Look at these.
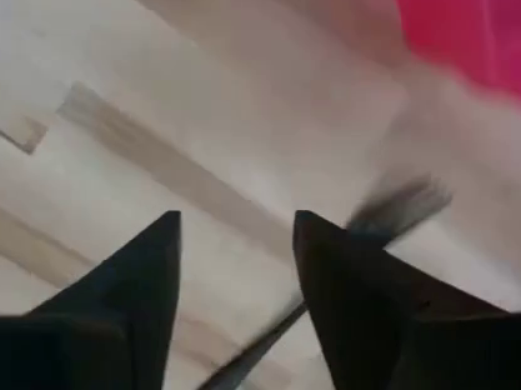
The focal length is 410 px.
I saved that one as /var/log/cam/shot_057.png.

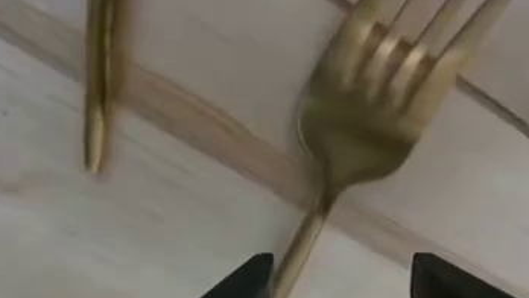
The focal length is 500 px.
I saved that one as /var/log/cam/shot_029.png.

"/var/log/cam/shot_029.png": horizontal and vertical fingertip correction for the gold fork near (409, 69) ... 0.01 metres right; 0.04 metres up
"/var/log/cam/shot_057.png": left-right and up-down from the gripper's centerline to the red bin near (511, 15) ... 0.12 metres right; 0.05 metres up
